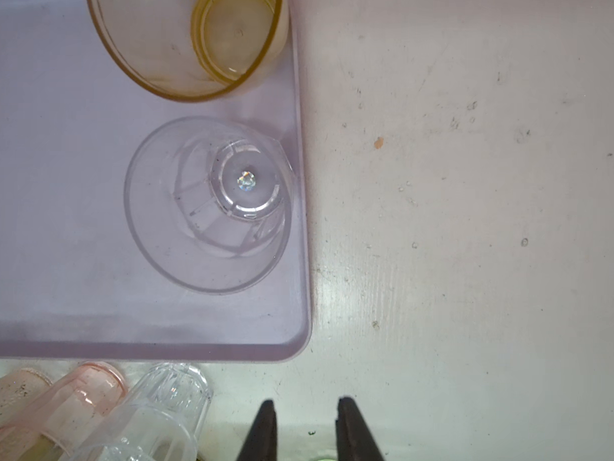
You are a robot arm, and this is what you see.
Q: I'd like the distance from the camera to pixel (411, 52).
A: about 21.6 cm
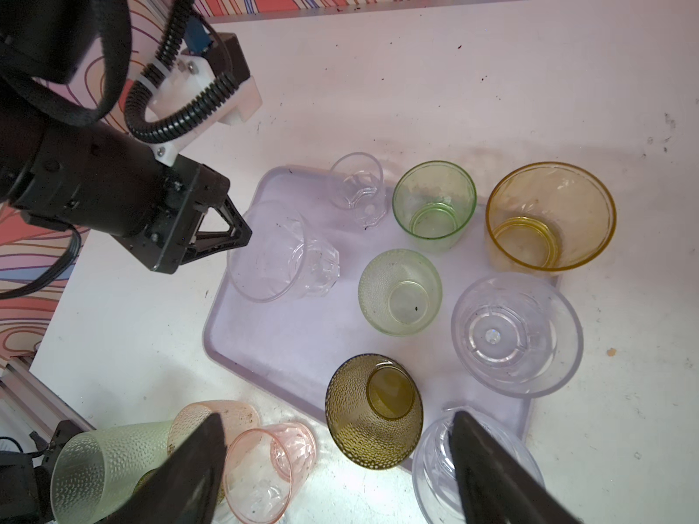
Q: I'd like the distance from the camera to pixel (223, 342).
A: about 39.2 cm
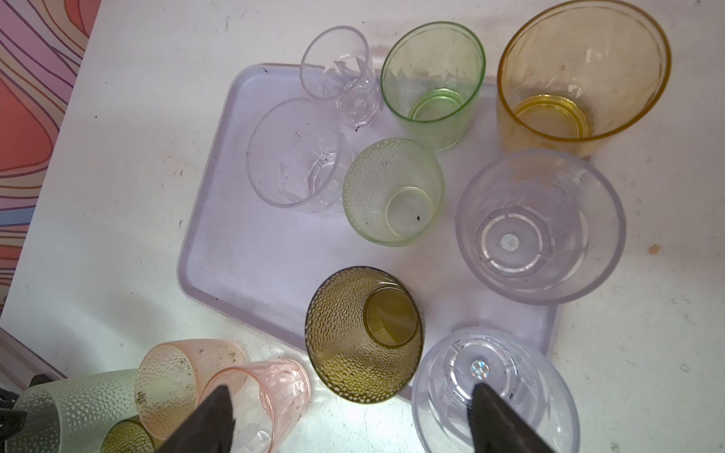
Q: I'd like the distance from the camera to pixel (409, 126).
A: about 22.8 cm
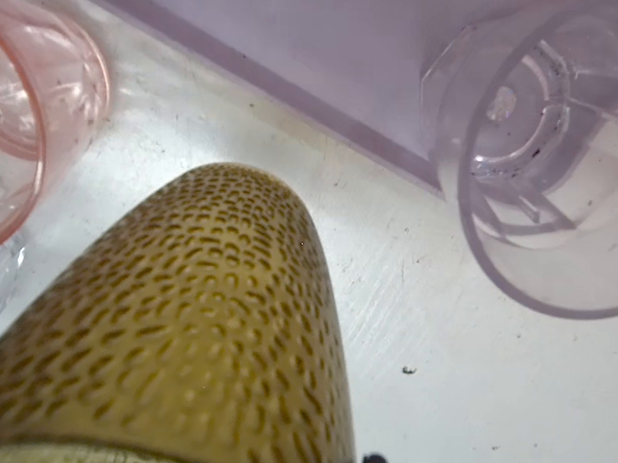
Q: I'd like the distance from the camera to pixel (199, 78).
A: about 20.4 cm
